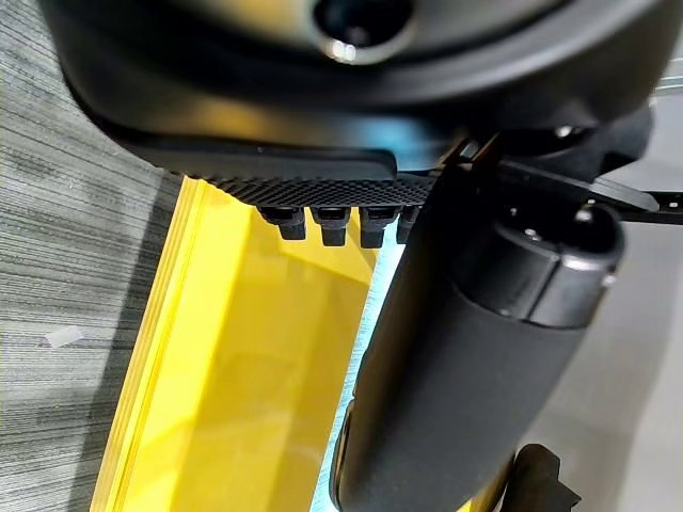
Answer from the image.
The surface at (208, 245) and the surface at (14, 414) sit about 35.7 cm from each other.
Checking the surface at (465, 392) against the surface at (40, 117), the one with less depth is the surface at (465, 392).
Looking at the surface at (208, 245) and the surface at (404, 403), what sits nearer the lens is the surface at (404, 403).
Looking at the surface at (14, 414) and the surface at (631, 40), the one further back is the surface at (14, 414).
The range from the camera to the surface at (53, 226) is 43.5 cm.
